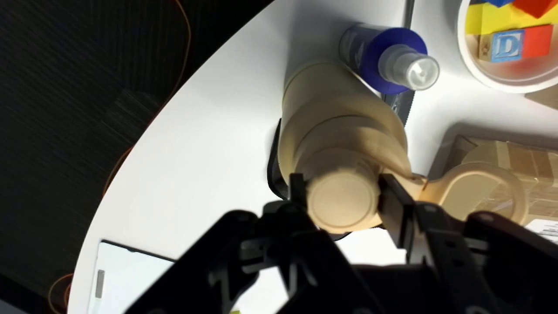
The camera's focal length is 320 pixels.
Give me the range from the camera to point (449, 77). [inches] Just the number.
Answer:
14.8
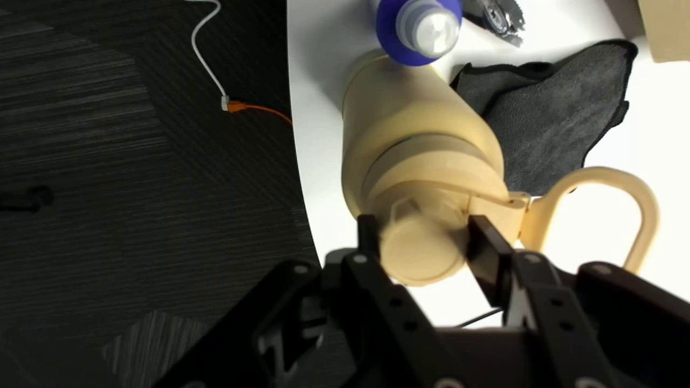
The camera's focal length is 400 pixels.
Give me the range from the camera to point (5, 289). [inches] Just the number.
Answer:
58.6
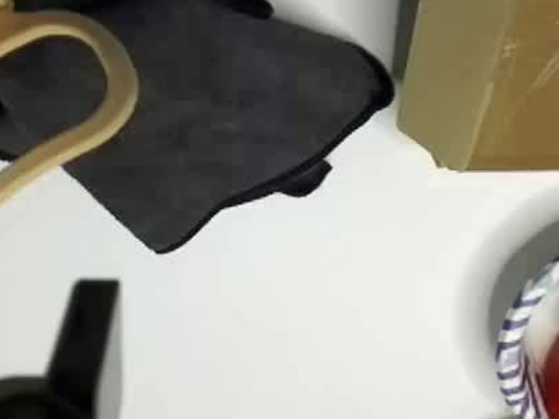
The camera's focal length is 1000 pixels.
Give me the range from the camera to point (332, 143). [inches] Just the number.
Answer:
20.0
